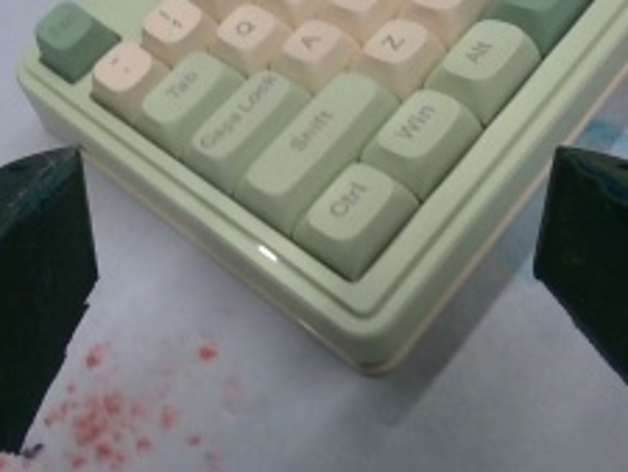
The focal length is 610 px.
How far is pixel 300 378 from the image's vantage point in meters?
0.141

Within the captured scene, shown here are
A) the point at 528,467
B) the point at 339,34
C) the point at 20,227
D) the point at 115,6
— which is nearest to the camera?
the point at 20,227

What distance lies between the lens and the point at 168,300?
0.160 metres

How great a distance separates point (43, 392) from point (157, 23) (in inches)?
4.40

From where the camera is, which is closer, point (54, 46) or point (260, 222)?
point (260, 222)

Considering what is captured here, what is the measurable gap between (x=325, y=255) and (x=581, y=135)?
76mm

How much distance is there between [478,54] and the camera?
0.137 m

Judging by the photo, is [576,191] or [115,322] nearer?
[576,191]

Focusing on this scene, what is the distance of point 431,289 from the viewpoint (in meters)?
0.129

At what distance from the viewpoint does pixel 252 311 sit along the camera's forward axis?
0.500ft

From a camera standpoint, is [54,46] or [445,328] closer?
[445,328]

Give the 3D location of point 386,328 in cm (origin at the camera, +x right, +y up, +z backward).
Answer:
(1.4, -1.8, -12.3)

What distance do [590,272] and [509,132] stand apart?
0.051 m

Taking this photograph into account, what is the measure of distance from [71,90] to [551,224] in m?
0.133

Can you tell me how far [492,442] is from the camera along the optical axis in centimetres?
12.5

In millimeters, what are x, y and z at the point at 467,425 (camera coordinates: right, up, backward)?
(32, -39, -128)

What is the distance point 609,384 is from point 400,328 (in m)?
0.043

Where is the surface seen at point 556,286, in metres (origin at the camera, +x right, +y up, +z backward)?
(0.038, -0.008, -0.098)

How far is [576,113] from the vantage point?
0.143 metres

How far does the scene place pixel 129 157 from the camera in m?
0.154

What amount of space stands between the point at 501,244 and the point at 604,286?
0.057m

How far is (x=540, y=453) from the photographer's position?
0.122 m

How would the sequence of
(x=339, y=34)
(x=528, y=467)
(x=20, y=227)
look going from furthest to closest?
1. (x=339, y=34)
2. (x=528, y=467)
3. (x=20, y=227)
